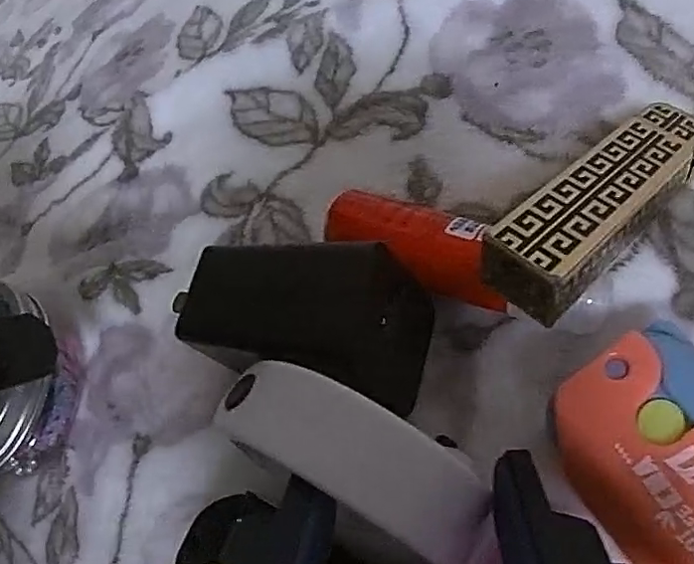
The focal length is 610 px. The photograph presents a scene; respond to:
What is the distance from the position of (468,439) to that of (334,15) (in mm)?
172

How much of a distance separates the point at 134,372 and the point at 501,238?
12.9 cm

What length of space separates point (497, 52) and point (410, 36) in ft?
0.122

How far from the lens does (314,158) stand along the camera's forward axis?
0.207 metres

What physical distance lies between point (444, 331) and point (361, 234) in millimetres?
34

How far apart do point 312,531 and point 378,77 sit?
168 millimetres

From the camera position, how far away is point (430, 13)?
0.217 meters

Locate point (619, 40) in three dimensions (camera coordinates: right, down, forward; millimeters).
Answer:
(91, -84, 182)

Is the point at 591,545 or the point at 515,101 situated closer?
the point at 591,545

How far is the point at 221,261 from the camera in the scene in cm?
15.1

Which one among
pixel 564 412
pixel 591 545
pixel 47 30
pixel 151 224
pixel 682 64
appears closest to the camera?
pixel 591 545

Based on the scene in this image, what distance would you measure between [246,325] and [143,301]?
0.082m

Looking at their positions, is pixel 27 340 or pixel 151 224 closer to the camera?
pixel 27 340

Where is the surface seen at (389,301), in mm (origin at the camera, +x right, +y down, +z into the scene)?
(9, 4, 135)

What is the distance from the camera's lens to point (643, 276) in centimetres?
14.6

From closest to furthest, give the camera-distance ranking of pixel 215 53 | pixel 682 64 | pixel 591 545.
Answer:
pixel 591 545, pixel 682 64, pixel 215 53

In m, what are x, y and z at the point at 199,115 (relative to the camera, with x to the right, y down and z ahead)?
(-0.062, -0.069, 0.244)

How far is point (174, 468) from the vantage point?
0.564 feet

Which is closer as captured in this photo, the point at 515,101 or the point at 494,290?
the point at 494,290

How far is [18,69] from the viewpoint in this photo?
0.361m

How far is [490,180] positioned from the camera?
0.177 metres

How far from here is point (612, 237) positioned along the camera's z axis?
0.125m

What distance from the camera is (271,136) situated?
0.724 ft
